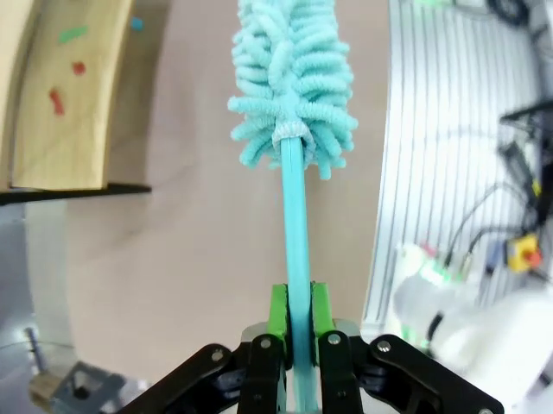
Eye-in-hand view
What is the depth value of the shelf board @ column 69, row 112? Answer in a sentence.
The image puts the shelf board @ column 69, row 112 at a depth of 35.4 centimeters.
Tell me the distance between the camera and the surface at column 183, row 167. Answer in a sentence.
As far as I can tell, the surface at column 183, row 167 is 51.7 centimeters from the camera.
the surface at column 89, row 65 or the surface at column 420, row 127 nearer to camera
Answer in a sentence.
Comparing the surface at column 89, row 65 with the surface at column 420, row 127, the nearer to the camera is the surface at column 89, row 65.
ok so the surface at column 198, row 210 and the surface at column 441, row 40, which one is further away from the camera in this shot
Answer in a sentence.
Of the surface at column 198, row 210 and the surface at column 441, row 40, the more remote from the camera is the surface at column 441, row 40.
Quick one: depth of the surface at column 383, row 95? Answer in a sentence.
The surface at column 383, row 95 sits 49.4 centimeters from the camera.
